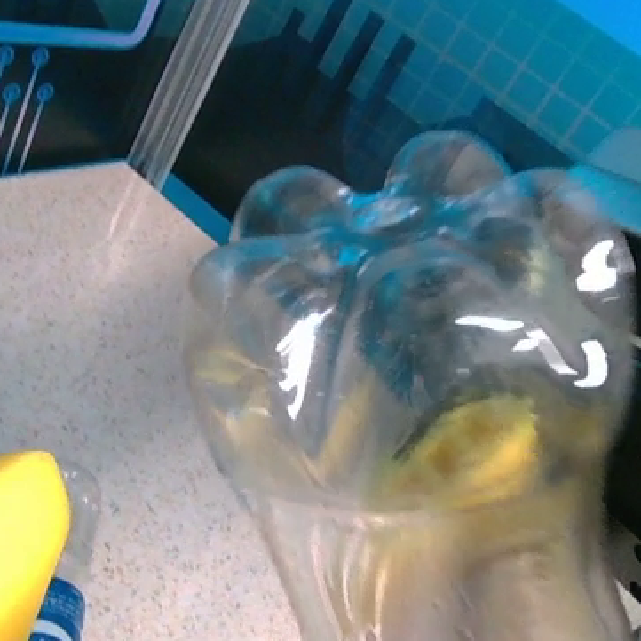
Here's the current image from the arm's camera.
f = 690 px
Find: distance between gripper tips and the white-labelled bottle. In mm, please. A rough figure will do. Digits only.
322
